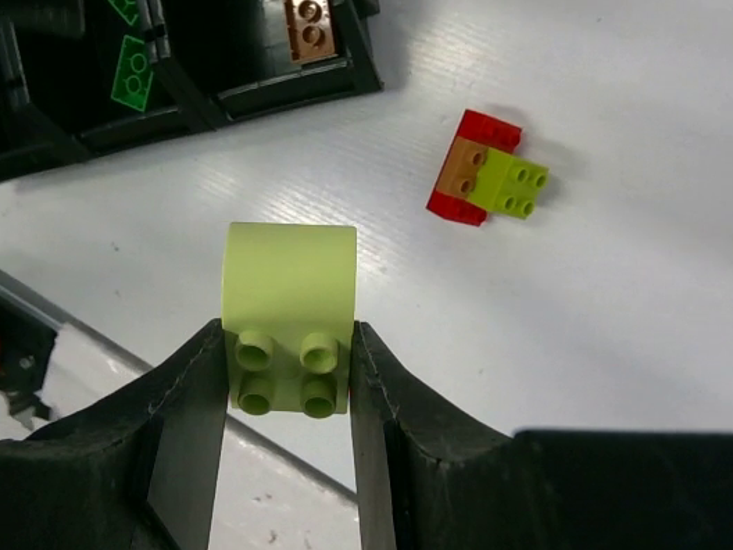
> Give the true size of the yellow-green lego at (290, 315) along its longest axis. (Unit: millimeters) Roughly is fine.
Approx. 48 mm
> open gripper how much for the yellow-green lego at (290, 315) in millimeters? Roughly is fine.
Approx. 31 mm
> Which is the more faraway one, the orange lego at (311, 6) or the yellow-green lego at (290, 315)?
The orange lego
